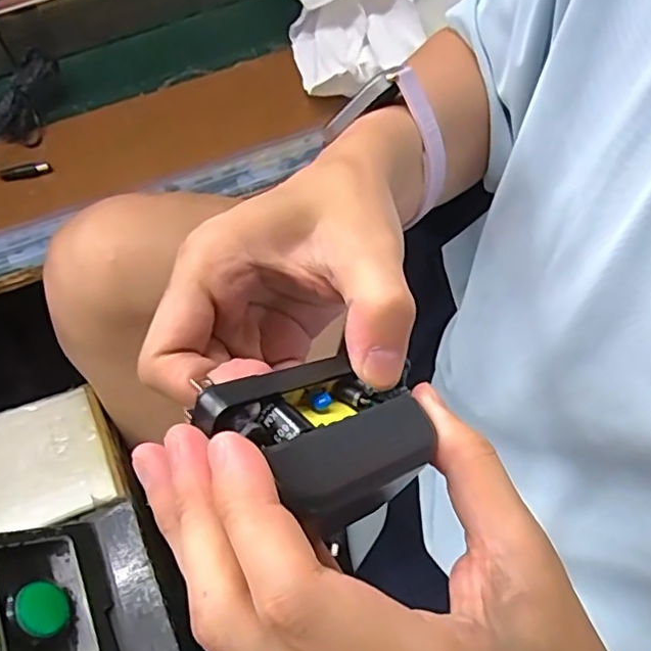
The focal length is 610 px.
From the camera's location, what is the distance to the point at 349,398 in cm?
19.5

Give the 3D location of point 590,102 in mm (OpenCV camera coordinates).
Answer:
(116, -95, 281)

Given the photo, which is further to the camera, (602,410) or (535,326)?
(535,326)

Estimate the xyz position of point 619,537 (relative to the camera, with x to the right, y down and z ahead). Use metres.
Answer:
(0.146, 0.106, 0.293)

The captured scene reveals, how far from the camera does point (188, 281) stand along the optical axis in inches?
7.89

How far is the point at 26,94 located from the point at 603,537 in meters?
0.52

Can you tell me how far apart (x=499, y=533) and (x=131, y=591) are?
33.4cm

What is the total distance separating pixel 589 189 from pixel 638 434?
4.36 inches

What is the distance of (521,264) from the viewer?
0.35 meters

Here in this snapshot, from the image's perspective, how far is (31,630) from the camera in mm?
365

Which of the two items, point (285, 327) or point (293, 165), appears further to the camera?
point (293, 165)

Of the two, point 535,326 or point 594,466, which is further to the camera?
point 535,326

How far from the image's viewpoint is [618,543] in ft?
0.96

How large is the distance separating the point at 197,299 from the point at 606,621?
27.2cm

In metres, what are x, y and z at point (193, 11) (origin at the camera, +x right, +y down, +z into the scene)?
(-0.116, -0.272, 0.581)

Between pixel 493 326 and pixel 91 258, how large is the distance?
24.6cm

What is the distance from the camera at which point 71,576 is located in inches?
16.10

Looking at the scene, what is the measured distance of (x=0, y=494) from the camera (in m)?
0.45

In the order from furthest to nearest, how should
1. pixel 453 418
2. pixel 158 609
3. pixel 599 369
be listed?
pixel 158 609 → pixel 599 369 → pixel 453 418

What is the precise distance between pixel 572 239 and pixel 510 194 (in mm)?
63

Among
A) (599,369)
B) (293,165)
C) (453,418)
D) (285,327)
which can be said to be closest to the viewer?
(453,418)

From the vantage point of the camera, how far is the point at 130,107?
52.8 centimetres

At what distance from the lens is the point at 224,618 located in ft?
0.44
